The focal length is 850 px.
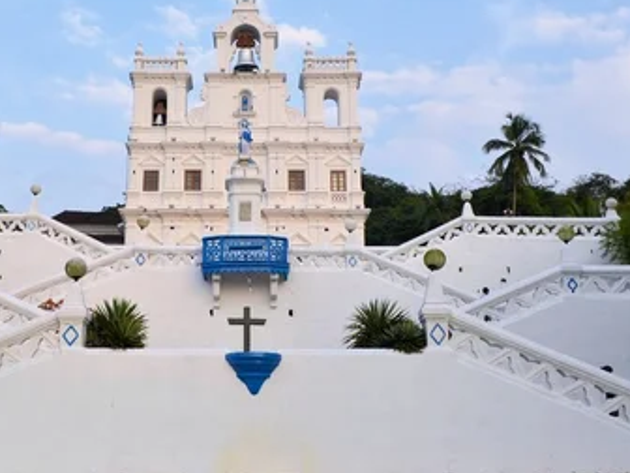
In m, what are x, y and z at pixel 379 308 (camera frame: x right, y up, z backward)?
(1.28, -1.44, -17.26)

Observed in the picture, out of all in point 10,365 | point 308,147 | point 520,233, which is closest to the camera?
point 10,365

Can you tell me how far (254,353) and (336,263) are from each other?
9250 mm

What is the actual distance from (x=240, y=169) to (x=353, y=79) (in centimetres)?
2475

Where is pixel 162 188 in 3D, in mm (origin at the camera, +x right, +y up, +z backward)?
(-8244, 2578, -45195)

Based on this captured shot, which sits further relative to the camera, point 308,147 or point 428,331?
point 308,147

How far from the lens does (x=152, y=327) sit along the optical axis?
21.3 m

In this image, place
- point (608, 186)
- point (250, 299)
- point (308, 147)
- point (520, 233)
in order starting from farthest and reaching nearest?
1. point (608, 186)
2. point (308, 147)
3. point (520, 233)
4. point (250, 299)

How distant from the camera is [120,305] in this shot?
15844 millimetres

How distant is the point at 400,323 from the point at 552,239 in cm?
1298

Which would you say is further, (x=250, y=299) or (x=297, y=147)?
(x=297, y=147)

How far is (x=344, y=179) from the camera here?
46.1m

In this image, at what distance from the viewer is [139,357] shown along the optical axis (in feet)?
44.0

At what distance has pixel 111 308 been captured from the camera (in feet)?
52.3

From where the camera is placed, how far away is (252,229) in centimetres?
2374

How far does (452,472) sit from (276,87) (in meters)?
36.8

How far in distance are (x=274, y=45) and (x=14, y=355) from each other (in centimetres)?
3756

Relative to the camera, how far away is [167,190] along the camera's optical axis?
148 ft

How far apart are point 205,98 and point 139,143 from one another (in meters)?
4.71

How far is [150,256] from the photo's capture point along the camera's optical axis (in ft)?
73.2

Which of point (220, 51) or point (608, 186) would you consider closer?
point (220, 51)

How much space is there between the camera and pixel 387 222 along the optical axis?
56.5 m

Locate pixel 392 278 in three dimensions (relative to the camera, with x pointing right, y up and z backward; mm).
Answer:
(1975, -1074, -22131)
